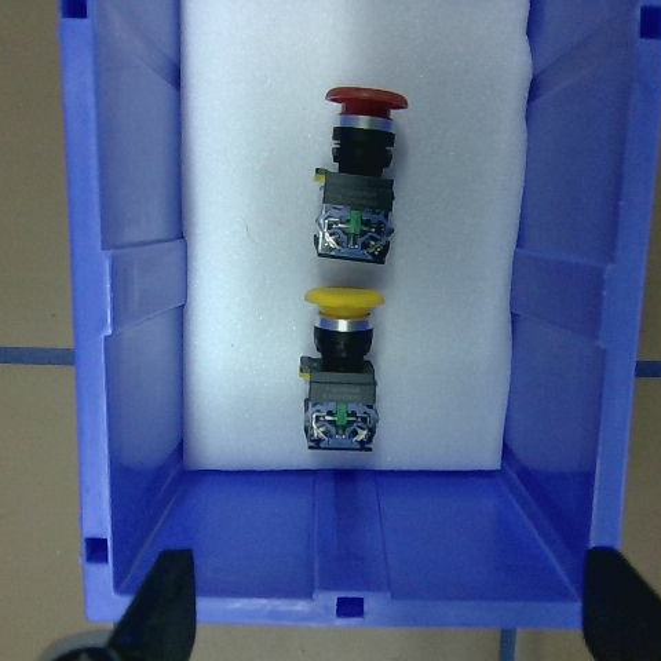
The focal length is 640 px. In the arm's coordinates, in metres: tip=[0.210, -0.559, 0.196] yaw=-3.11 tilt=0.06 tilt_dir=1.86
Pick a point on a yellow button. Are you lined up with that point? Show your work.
Yellow button: at (342, 372)
Where the gripper would land: (366, 401)
Error right in the image ≈ -0.012 m
Error up in the image ≈ 0.013 m
Image right, in the arm's axes = (cos(yaw), sin(yaw)) = (cos(-3.11), sin(-3.11)) = (-1.000, -0.032)
Image up, in the arm's axes = (-sin(yaw), cos(yaw)) = (0.032, -1.000)
Move = error right × image right + error up × image up = -0.012 × (-1.000, -0.032) + 0.013 × (0.032, -1.000) = (0.012, -0.013) m
Target = tip + move = (0.210, -0.559) + (0.012, -0.013) = (0.222, -0.572) m
Distance to move = √(0.012² + (-0.013)²) = 0.018 m
Lined up (within 0.02 m)? 0.018 < 0.02, so yes
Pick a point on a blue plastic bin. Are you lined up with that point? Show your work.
Blue plastic bin: at (128, 277)
Where the gripper would land: (366, 401)
Error right in the image ≈ -0.095 m
Error up in the image ≈ 0.065 m
Image right, in the arm's axes = (cos(yaw), sin(yaw)) = (cos(-3.11), sin(-3.11)) = (-1.000, -0.032)
Image up, in the arm's axes = (-sin(yaw), cos(yaw)) = (0.032, -1.000)
Move = error right × image right + error up × image up = -0.095 × (-1.000, -0.032) + 0.065 × (0.032, -1.000) = (0.097, -0.062) m
Target = tip + move = (0.210, -0.559) + (0.097, -0.062) = (0.307, -0.621) m
Distance to move = √(0.097² + (-0.062)²) = 0.115 m
Lined up (within 0.02 m)? 0.115 ≥ 0.02, so no
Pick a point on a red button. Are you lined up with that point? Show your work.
Red button: at (355, 174)
Where the gripper would land: (366, 401)
Error right in the image ≈ -0.004 m
Error up in the image ≈ 0.107 m
Image right, in the arm's axes = (cos(yaw), sin(yaw)) = (cos(-3.11), sin(-3.11)) = (-1.000, -0.032)
Image up, in the arm's axes = (-sin(yaw), cos(yaw)) = (0.032, -1.000)
Move = error right × image right + error up × image up = -0.004 × (-1.000, -0.032) + 0.107 × (0.032, -1.000) = (0.007, -0.107) m
Target = tip + move = (0.210, -0.559) + (0.007, -0.107) = (0.217, -0.666) m
Distance to move = √(0.007² + (-0.107)²) = 0.107 m
Lined up (within 0.02 m)? 0.107 ≥ 0.02, so no
